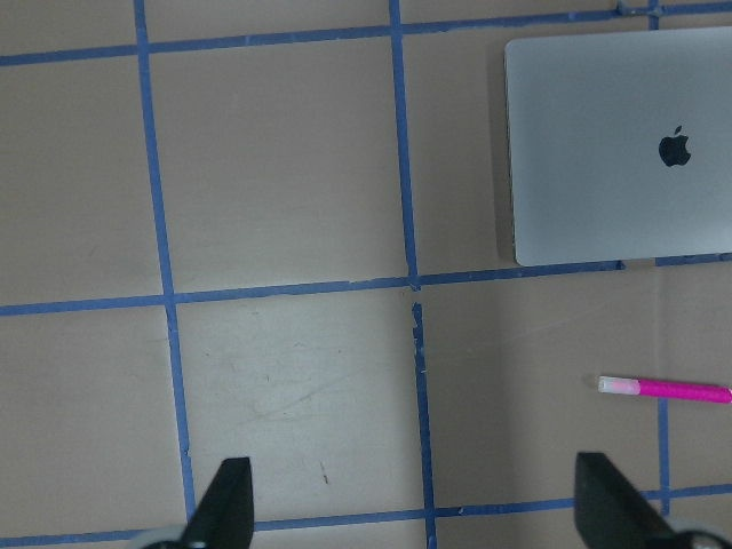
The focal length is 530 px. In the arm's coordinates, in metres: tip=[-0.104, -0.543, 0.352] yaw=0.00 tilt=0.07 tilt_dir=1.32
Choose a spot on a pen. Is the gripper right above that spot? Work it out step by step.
Pen: at (619, 386)
Going straight down, the gripper lands at: (379, 317)
Error right in the picture ≈ 0.234 m
Error up in the picture ≈ -0.073 m
Picture right, in the arm's axes = (cos(yaw), sin(yaw)) = (cos(0.00), sin(0.00)) = (1.000, 0.000)
Picture up, in the arm's axes = (-sin(yaw), cos(yaw)) = (0.000, 1.000)
Move = error right × picture right + error up × picture up = 0.234 × (1.000, 0.000) + (-0.073) × (0.000, 1.000) = (0.234, -0.073) m
New position = tip + move = (-0.104, -0.543) + (0.234, -0.073) = (0.130, -0.616) m
Distance to move = √(0.234² + (-0.073)²) = 0.245 m
Lined up (within 0.02 m)? 0.245 ≥ 0.02, so no
